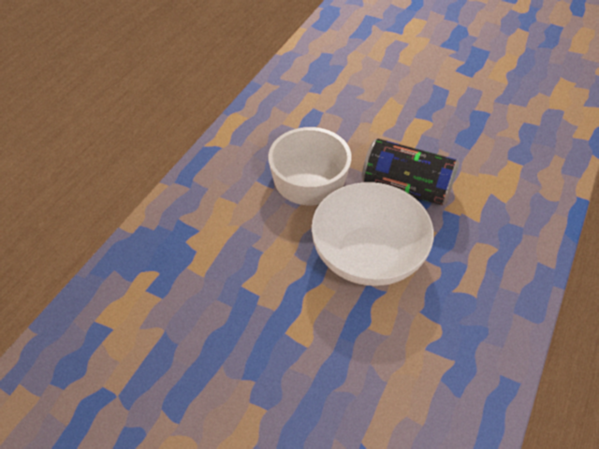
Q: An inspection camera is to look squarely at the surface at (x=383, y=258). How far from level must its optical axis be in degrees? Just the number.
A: 90
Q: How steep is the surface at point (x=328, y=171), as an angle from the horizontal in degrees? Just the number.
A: 0
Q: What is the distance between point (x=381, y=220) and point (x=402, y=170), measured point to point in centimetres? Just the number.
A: 7.3
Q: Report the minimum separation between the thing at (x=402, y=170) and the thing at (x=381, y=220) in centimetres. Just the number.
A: 2.2
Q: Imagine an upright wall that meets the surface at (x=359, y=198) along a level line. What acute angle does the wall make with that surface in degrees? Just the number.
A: 30
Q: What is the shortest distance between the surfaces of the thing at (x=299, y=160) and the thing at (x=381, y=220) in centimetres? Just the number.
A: 1.9
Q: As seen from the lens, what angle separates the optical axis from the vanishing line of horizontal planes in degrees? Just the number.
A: 52
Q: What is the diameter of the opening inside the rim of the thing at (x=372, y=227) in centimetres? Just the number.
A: 14.9
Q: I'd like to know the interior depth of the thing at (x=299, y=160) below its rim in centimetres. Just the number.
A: 4.4
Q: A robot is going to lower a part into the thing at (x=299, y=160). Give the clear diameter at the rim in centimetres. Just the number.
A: 10.6
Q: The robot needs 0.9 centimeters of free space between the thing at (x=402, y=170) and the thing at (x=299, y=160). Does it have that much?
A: Yep.
